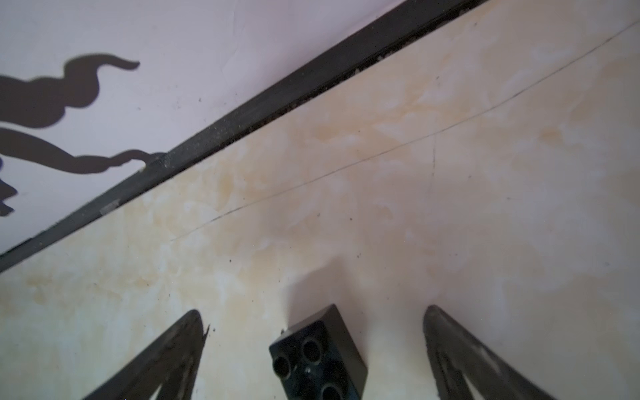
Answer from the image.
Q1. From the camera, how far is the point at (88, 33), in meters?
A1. 0.119 meters

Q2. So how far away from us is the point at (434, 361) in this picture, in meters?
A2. 0.090 meters

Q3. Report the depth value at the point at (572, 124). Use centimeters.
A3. 9.0 centimeters

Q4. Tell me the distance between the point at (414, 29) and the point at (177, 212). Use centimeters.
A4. 19.1 centimeters

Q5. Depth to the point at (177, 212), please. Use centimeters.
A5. 16.8 centimeters

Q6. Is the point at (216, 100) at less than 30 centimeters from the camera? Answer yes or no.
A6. yes

